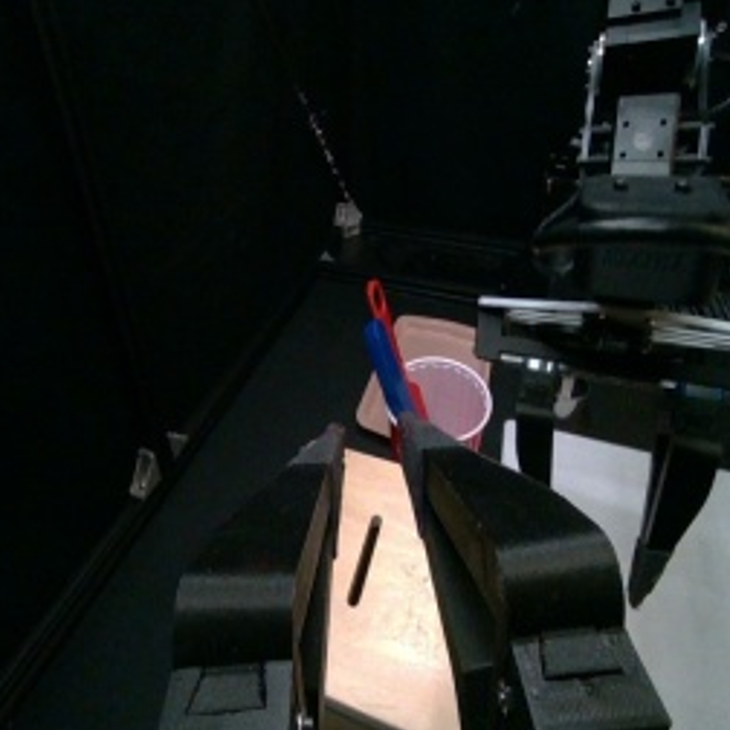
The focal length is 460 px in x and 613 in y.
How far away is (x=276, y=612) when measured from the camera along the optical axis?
0.228 ft

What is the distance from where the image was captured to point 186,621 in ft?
0.227

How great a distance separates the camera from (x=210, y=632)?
0.069 m

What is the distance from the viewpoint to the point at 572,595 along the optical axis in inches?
2.80

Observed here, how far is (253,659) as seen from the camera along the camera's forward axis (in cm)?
6.9

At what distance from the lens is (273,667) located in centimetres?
6.9
